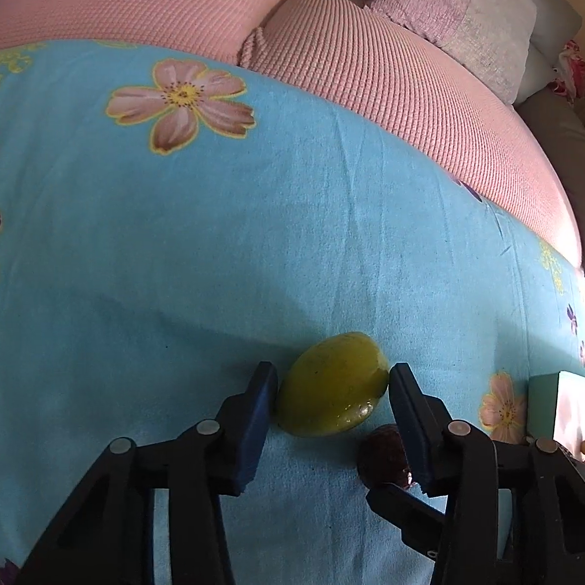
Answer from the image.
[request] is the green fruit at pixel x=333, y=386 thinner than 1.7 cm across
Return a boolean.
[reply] false
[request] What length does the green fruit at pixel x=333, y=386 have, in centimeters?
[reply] 5.0 cm
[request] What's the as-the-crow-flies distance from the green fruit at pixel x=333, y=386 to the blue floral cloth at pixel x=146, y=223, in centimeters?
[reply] 10.2 cm
